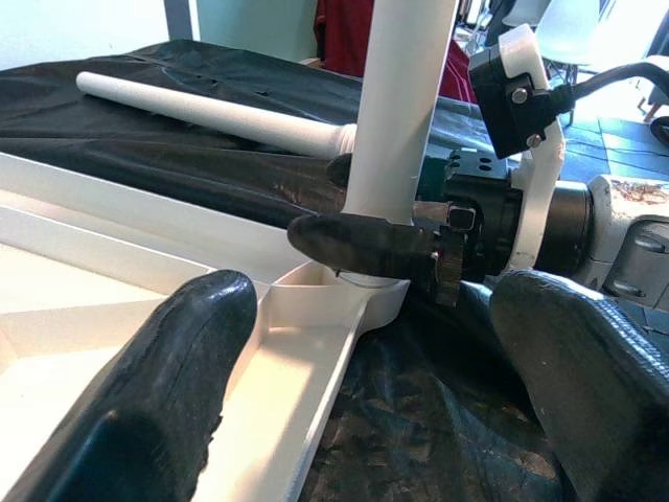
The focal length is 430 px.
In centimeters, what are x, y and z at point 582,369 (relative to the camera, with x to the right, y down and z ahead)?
(4.1, 2.0, 7.2)

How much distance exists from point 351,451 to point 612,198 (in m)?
0.155

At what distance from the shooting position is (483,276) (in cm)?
20.7

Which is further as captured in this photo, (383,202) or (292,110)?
(292,110)

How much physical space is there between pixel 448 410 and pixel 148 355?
173mm

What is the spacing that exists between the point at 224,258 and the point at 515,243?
173mm

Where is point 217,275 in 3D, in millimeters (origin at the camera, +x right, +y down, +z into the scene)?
(-25, 5, 91)

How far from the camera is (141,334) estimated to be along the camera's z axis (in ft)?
0.221

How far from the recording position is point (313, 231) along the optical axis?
0.659 ft

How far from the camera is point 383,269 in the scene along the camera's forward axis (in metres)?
0.197

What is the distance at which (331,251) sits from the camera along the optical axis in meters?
0.201

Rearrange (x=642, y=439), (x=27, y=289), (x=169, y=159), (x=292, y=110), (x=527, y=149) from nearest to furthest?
1. (x=642, y=439)
2. (x=527, y=149)
3. (x=27, y=289)
4. (x=169, y=159)
5. (x=292, y=110)

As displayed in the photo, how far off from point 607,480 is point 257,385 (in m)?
0.153

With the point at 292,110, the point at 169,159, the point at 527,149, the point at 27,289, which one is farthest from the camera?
the point at 292,110

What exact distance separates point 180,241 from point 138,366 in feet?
0.749

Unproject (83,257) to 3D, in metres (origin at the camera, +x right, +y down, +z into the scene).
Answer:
(-0.142, 0.004, 0.237)

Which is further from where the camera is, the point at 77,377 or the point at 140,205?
the point at 140,205

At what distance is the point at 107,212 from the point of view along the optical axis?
278mm

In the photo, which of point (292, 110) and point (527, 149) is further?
point (292, 110)

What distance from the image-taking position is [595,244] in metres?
0.187

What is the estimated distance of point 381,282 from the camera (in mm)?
232

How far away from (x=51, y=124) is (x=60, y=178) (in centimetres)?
15.6

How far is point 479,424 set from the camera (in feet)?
0.653
